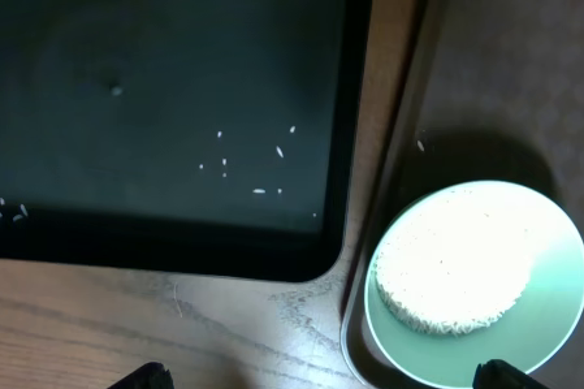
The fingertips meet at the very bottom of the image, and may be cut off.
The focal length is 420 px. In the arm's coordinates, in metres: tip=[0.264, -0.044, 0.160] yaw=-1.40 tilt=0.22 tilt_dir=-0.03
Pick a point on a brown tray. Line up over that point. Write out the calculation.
Brown tray: at (544, 119)
Where the gripper would land: (308, 225)
Error right in the image ≈ 0.136 m
Error up in the image ≈ 0.064 m
Image right, in the arm's axes = (cos(yaw), sin(yaw)) = (cos(-1.40), sin(-1.40)) = (0.170, -0.985)
Image up, in the arm's axes = (-sin(yaw), cos(yaw)) = (0.985, 0.170)
Move = error right × image right + error up × image up = 0.136 × (0.170, -0.985) + 0.064 × (0.985, 0.170) = (0.086, -0.123) m
Goal = tip + move = (0.264, -0.044) + (0.086, -0.123) = (0.350, -0.167) m
Length of the move = √(0.086² + (-0.123)²) = 0.150 m
Already lined up (within 0.02 m)? 0.150 ≥ 0.02, so no
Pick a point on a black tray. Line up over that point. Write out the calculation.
Black tray: at (73, 98)
Where the gripper would land: (308, 225)
Error right in the image ≈ -0.130 m
Error up in the image ≈ 0.073 m
Image right, in the arm's axes = (cos(yaw), sin(yaw)) = (cos(-1.40), sin(-1.40)) = (0.170, -0.985)
Image up, in the arm's axes = (-sin(yaw), cos(yaw)) = (0.985, 0.170)
Move = error right × image right + error up × image up = -0.130 × (0.170, -0.985) + 0.073 × (0.985, 0.170) = (0.050, 0.140) m
Goal = tip + move = (0.264, -0.044) + (0.050, 0.140) = (0.314, 0.096) m
Length of the move = √(0.050² + 0.140²) = 0.149 m
Already lined up (within 0.02 m)? 0.149 ≥ 0.02, so no
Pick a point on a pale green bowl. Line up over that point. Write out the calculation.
Pale green bowl: at (530, 333)
Where the gripper would land: (308, 225)
Error right in the image ≈ 0.134 m
Error up in the image ≈ -0.063 m
Image right, in the arm's axes = (cos(yaw), sin(yaw)) = (cos(-1.40), sin(-1.40)) = (0.170, -0.985)
Image up, in the arm's axes = (-sin(yaw), cos(yaw)) = (0.985, 0.170)
Move = error right × image right + error up × image up = 0.134 × (0.170, -0.985) + (-0.063) × (0.985, 0.170) = (-0.039, -0.143) m
Goal = tip + move = (0.264, -0.044) + (-0.039, -0.143) = (0.225, -0.187) m
Length of the move = √((-0.039)² + (-0.143)²) = 0.148 m
Already lined up (within 0.02 m)? 0.148 ≥ 0.02, so no
